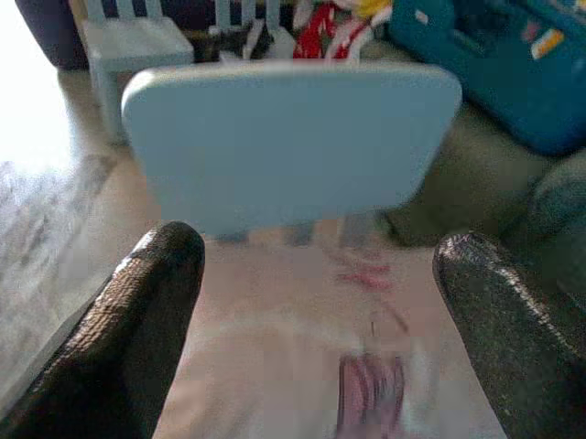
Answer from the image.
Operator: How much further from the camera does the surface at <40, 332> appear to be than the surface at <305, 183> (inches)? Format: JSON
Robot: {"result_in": 14.3}
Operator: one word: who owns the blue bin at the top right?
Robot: Unknown
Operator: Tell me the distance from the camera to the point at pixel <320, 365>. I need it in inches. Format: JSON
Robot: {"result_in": 13.3}
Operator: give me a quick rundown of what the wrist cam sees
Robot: Two dark gripper fingers come in from the lower left and right, over a pale surface with pink markings. Just past them is a light blue chair-like piece with a rounded back. Behind it are another small light blue chair, a pile of red, white and yellow items, and a blue bin at the top right.
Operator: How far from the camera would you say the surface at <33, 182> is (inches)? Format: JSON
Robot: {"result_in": 41.5}
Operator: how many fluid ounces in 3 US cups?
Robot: 3 US cups is 24 US fluid ounces.
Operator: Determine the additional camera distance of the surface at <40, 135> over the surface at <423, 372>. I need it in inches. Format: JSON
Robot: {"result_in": 32.7}
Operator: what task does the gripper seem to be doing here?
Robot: Can't say for sure, but it looks like it's approaching a small light blue chair with its fingers open.
